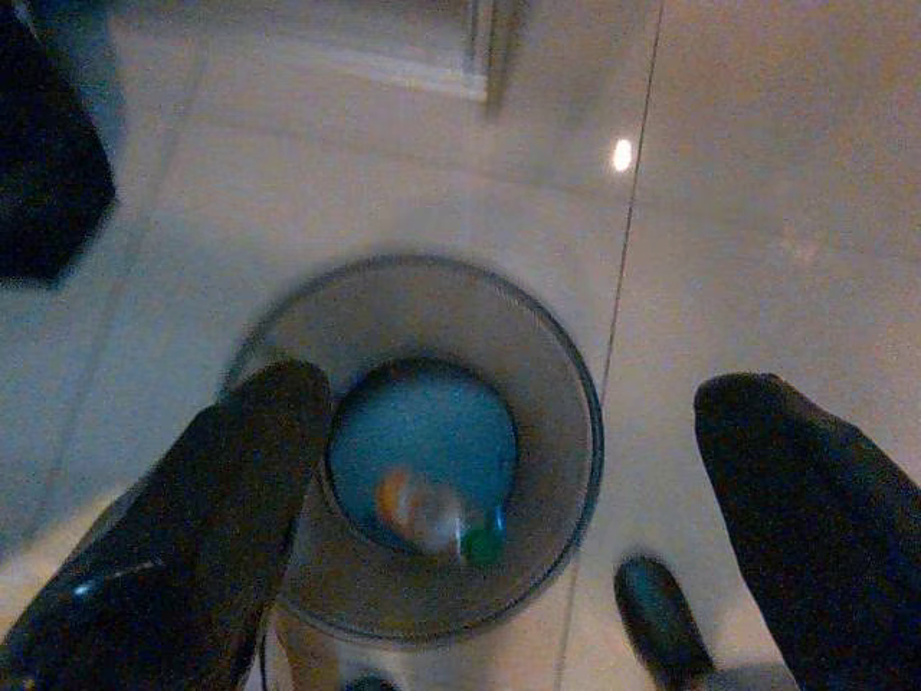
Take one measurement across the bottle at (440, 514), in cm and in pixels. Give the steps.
Actual size ≈ 6.5 cm
Endpoints: (425, 554), (451, 490)
Apparent size = √((451 - 425)² + (554 - 490)²) = 69 px
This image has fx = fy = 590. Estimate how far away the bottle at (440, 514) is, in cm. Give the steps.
Distance from the camera = focal length · actual size / apparent size = 590 · 6.5 / 69 = 55.6 cm
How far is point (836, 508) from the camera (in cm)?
6.8
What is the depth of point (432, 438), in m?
0.596
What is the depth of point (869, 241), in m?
0.673
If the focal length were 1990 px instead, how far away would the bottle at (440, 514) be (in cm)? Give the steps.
Distance from the camera = focal length · actual size / apparent size = 1990 · 6.5 / 69 = 187.5 cm
